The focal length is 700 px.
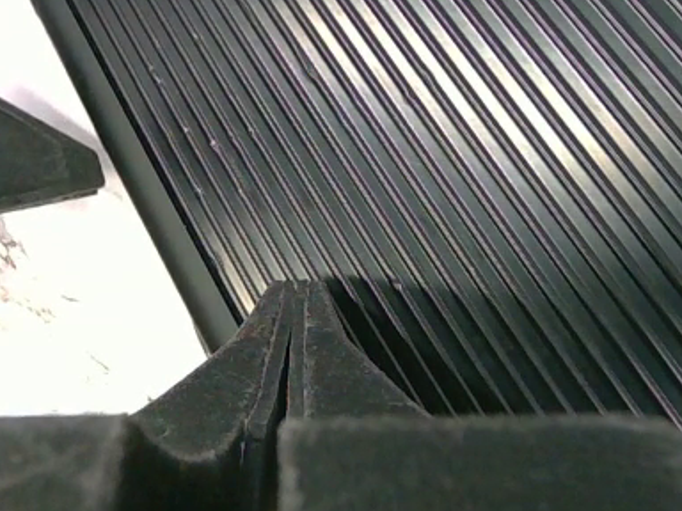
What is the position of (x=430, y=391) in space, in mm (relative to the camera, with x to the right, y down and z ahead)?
(25, 38, 199)

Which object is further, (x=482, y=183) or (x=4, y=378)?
(x=4, y=378)

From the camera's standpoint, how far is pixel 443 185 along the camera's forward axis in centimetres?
19.6

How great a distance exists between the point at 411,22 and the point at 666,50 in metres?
0.070

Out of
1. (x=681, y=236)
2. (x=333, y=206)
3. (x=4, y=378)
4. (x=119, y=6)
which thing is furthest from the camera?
(x=4, y=378)

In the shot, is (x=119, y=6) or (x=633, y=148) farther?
(x=119, y=6)

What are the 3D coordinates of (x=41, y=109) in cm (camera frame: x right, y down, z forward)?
(-12.3, -6.0, 27.8)

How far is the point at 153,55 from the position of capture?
247 mm

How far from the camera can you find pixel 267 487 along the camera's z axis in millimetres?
44

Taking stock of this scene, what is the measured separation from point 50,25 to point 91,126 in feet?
0.147

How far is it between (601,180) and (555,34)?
0.136ft

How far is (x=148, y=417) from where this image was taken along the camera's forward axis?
80 millimetres

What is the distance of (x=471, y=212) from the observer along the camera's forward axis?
0.192 metres

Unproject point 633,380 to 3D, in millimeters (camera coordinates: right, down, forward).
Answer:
(74, 31, 180)

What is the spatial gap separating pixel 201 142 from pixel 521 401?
0.132 m

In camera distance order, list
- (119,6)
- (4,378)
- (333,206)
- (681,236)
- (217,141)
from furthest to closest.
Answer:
(4,378) > (119,6) > (217,141) > (333,206) > (681,236)

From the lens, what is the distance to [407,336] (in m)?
0.201

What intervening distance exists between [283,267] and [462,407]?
0.225 feet

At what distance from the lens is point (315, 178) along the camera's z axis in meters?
0.217

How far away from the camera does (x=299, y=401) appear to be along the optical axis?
86 millimetres

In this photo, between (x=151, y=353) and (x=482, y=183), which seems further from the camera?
(x=151, y=353)

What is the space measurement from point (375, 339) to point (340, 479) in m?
0.172

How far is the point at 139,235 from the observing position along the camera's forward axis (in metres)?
0.255
